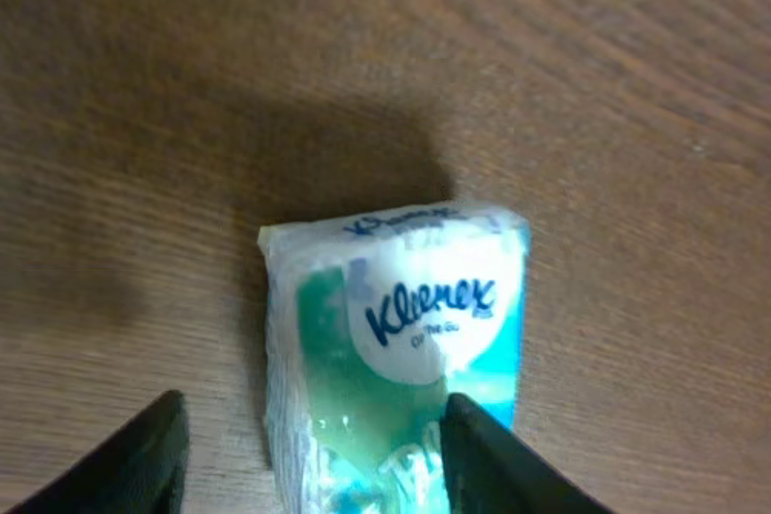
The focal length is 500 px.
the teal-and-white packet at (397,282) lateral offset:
Right 1.5 cm
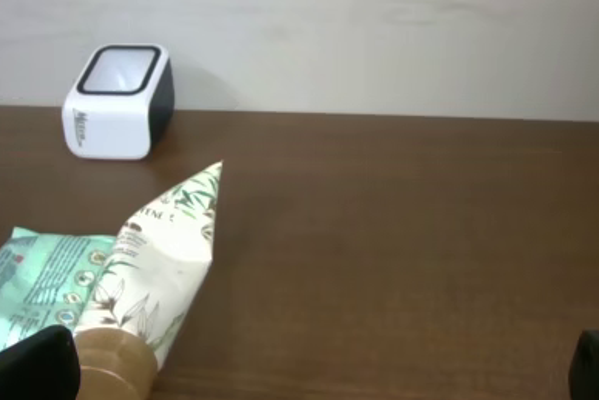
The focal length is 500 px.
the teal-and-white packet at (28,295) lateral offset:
Left 17.7 cm
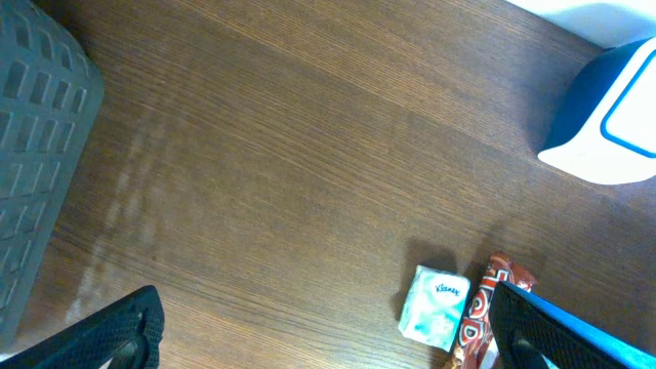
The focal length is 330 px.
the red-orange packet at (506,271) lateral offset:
Right 18.4 cm
